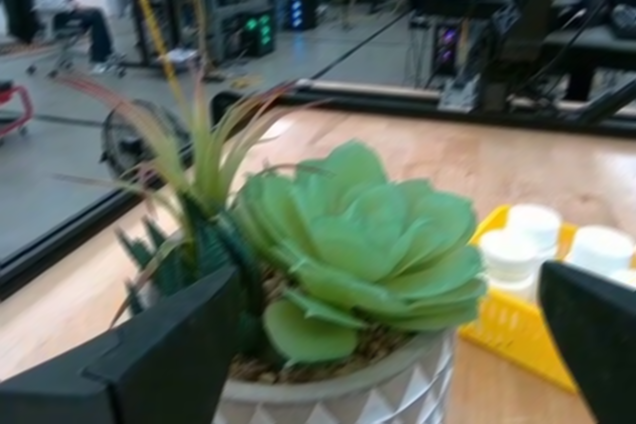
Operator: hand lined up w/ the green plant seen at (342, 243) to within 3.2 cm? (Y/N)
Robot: Y
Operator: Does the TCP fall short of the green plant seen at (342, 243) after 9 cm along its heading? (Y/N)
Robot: N
